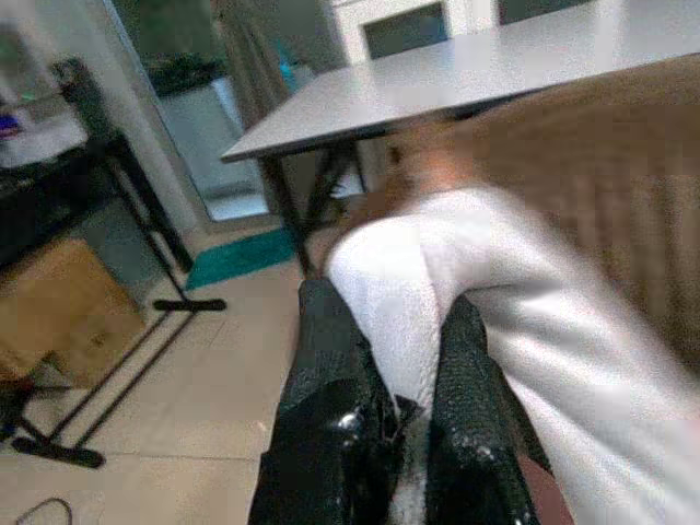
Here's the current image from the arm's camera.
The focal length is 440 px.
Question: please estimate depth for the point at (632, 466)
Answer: 93mm

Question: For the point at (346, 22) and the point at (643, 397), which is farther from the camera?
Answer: the point at (346, 22)

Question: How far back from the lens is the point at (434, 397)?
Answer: 60mm

